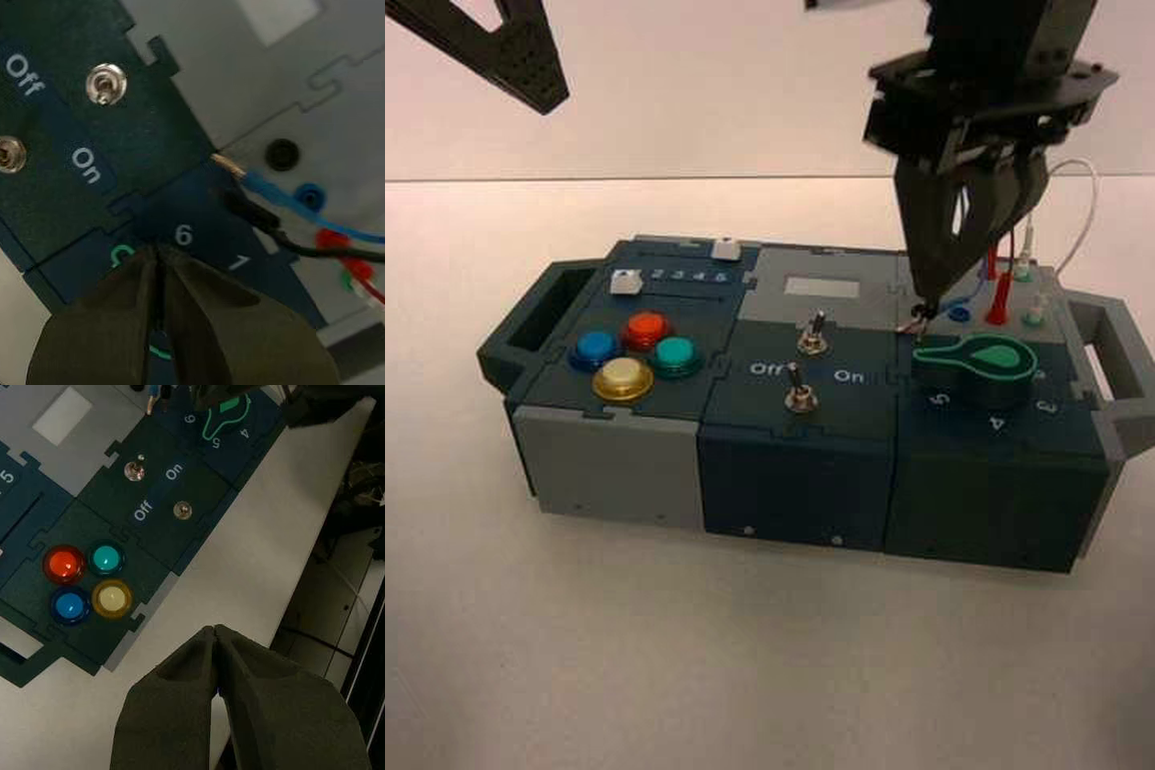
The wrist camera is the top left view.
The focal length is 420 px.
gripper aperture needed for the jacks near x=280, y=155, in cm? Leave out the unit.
1.4
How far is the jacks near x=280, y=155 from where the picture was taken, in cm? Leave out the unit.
17.5
